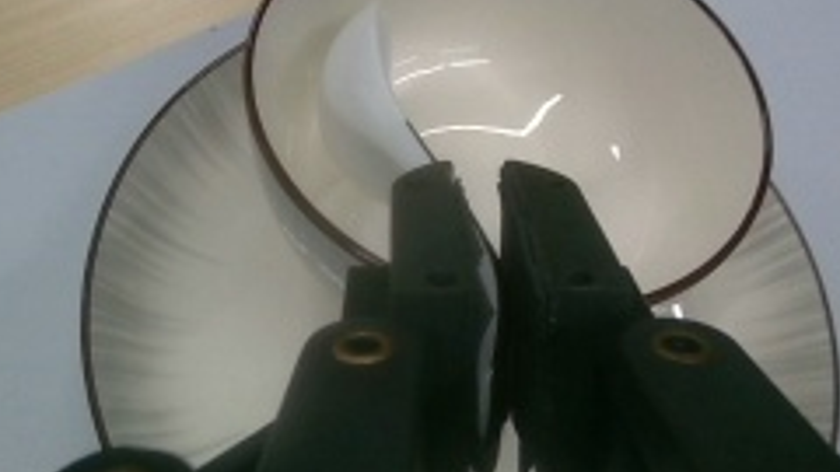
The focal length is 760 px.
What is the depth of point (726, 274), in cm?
20.3
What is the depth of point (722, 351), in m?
0.069
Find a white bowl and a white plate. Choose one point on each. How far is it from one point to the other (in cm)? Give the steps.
White bowl: pixel (568, 68), depth: about 20.3 cm
White plate: pixel (211, 298), depth: about 19.2 cm
Difference in the image plane: about 11.0 cm
Depth difference = 20.3 - 19.2 = 1.1 cm
Distance = sqrt(difference in the image plane^2 + depth difference^2) = sqrt(11.0^2 + 1.1^2) = 11.1 cm
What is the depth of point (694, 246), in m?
0.164
